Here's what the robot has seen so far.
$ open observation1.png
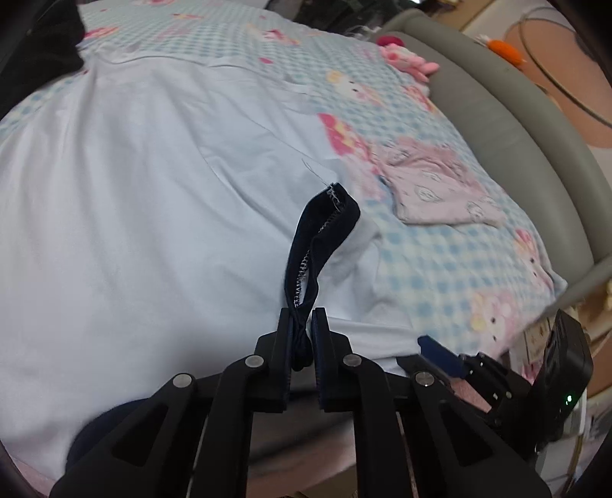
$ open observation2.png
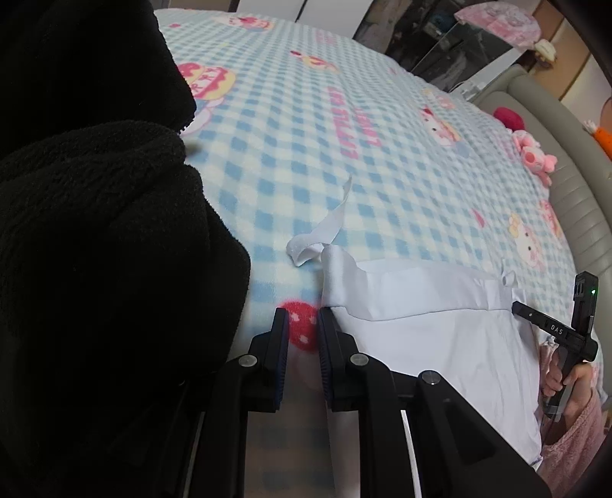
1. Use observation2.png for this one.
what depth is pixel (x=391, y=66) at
It's 58.1 cm away.
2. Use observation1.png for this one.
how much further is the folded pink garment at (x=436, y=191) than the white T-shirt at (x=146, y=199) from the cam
It's 17.5 cm farther away.
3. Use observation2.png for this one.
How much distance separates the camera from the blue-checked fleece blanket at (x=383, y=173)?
It's 23.0 cm away.
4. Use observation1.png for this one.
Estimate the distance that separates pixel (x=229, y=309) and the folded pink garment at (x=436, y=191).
Roughly 33.0 cm.
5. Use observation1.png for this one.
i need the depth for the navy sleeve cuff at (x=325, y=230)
The navy sleeve cuff at (x=325, y=230) sits about 14.1 cm away.
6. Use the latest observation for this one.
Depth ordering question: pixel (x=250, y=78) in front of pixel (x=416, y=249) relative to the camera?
Nope
